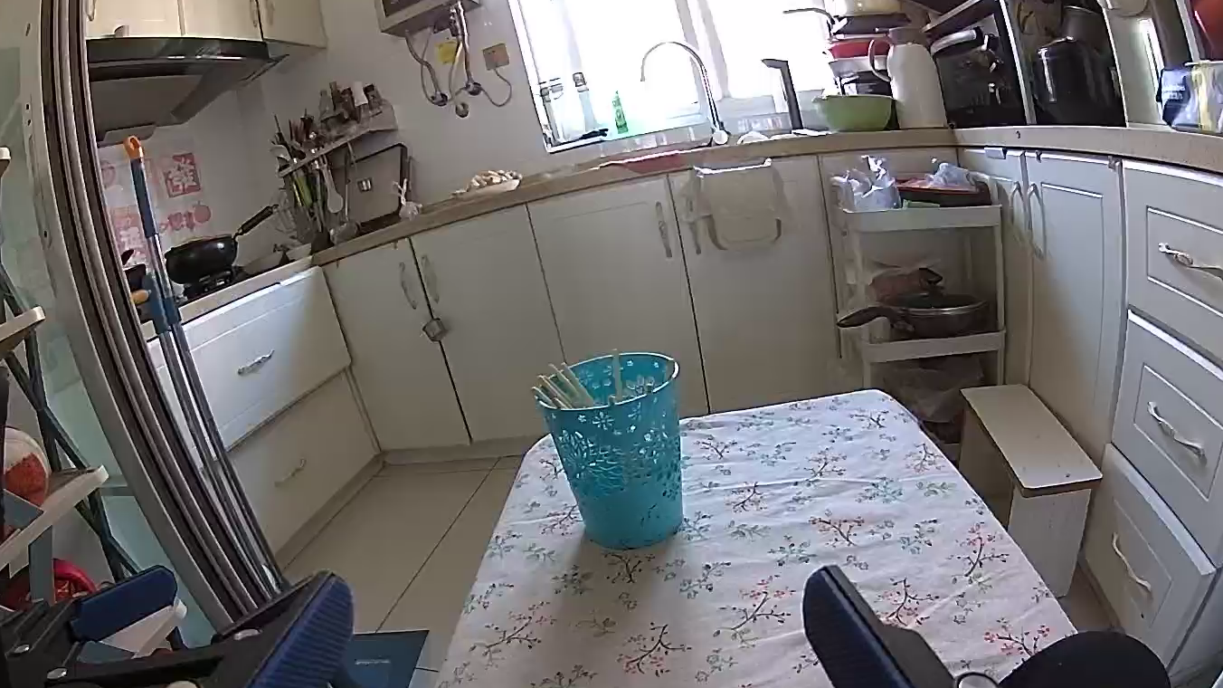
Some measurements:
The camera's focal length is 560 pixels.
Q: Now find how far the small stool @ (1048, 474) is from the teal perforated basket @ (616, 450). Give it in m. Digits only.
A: 0.728
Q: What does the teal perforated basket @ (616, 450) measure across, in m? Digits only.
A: 0.109
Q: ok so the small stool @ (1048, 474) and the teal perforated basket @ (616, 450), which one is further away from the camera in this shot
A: small stool
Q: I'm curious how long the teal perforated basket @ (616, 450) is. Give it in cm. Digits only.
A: 19.4
